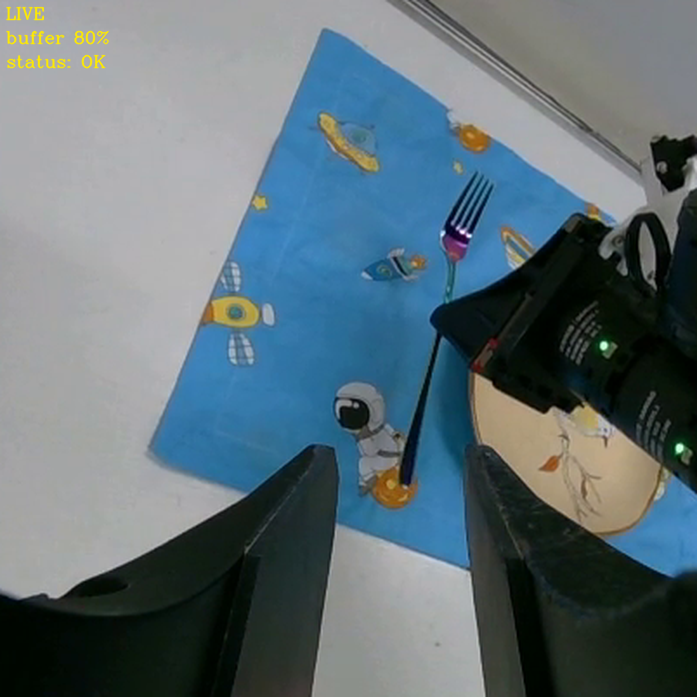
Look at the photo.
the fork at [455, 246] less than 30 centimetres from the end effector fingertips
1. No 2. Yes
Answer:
1
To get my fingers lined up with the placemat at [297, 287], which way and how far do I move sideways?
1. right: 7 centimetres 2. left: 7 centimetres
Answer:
2
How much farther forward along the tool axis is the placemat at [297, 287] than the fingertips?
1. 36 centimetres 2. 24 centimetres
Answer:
2
